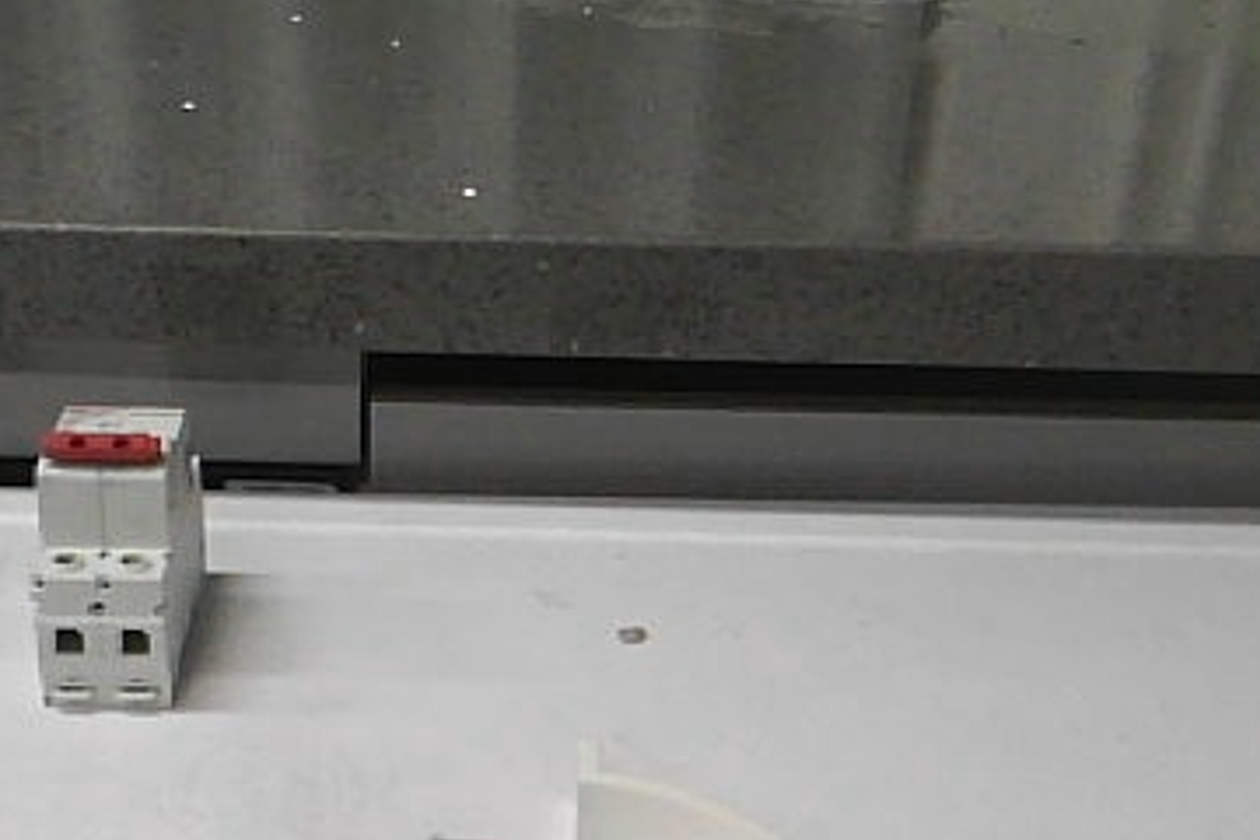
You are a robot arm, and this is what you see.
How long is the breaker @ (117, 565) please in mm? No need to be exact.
83 mm

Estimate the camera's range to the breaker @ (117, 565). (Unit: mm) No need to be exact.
456 mm

